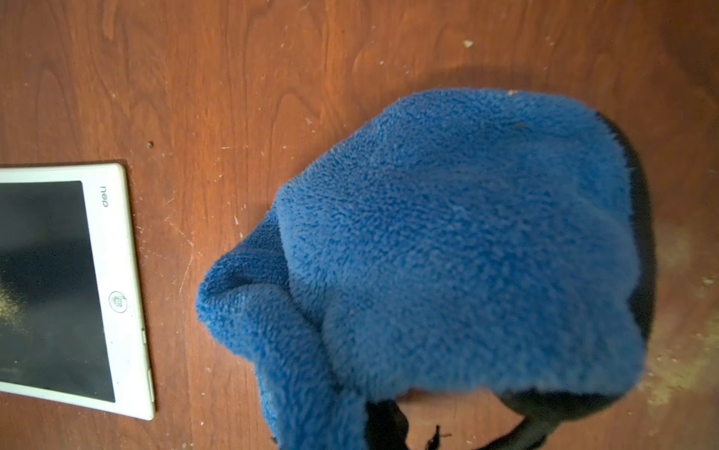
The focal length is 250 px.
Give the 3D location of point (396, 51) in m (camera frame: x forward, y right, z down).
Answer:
(0.115, 0.020, -0.073)

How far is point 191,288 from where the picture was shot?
149 mm

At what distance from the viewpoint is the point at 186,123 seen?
135 mm

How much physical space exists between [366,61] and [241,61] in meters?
0.063

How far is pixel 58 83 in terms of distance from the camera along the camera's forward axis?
5.56 inches

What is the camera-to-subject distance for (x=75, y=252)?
154 millimetres

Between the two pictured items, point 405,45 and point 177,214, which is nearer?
point 405,45

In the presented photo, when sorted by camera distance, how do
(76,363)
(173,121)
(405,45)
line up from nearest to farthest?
(405,45) < (173,121) < (76,363)

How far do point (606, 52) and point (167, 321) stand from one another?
256 millimetres

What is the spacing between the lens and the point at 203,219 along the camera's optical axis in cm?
14.1

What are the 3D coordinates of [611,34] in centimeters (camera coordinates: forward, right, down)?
(10.3, 10.7, -7.2)

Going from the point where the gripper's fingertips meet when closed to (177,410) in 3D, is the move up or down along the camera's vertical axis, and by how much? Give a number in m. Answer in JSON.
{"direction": "down", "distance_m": 0.063}

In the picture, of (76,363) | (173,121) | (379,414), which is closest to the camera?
(379,414)

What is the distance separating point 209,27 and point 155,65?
3.5 cm

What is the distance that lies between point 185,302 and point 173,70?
120mm

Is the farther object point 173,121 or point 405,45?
point 173,121

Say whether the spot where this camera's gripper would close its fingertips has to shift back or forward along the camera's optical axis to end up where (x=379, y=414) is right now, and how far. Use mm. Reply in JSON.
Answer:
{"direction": "back", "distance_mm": 32}

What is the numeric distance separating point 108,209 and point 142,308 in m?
0.058

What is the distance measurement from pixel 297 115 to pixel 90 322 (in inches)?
7.18

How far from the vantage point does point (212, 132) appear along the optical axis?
133 mm

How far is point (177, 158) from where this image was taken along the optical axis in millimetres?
138

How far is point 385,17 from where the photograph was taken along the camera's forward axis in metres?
0.114

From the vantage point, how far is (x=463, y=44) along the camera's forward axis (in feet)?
0.364

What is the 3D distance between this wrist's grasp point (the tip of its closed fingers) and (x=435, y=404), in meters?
0.076

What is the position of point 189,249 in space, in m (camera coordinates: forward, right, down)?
(0.145, -0.094, 0.014)

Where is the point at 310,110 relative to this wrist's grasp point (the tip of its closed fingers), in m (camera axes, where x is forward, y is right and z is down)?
(0.029, -0.021, -0.103)

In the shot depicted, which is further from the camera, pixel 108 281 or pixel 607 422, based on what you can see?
pixel 108 281
